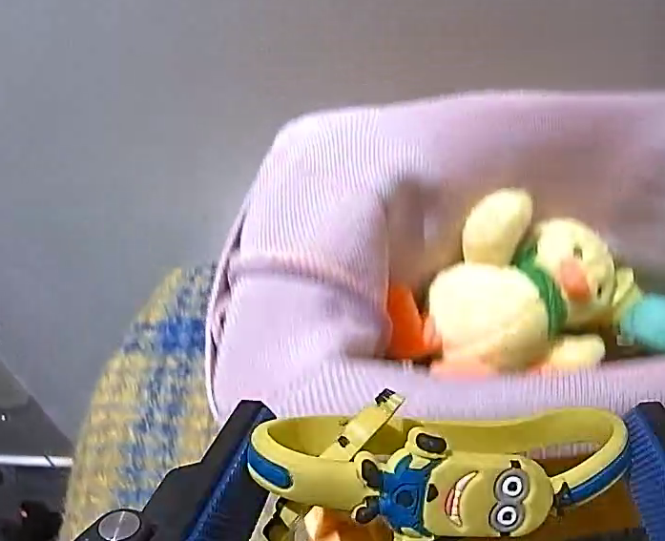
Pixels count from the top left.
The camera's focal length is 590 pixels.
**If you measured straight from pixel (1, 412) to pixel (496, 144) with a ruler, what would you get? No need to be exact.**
about 72cm

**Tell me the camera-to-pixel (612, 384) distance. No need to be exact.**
about 16cm

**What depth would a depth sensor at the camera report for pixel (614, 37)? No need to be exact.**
about 37cm

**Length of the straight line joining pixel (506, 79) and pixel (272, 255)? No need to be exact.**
about 26cm

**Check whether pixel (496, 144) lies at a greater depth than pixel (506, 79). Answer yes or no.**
no

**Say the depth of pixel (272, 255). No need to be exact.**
about 23cm

